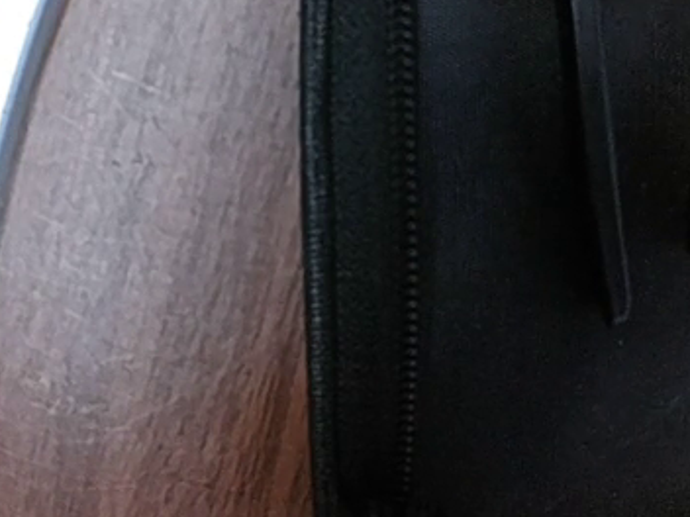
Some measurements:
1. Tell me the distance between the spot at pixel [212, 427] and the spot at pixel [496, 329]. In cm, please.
roughly 4.6 cm
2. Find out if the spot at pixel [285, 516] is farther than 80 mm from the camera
yes
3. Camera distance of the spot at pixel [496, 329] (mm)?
roughly 96 mm
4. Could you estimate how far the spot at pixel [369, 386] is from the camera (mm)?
roughly 95 mm
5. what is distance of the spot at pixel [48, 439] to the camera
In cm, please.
roughly 10.0 cm
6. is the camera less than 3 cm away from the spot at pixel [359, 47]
no
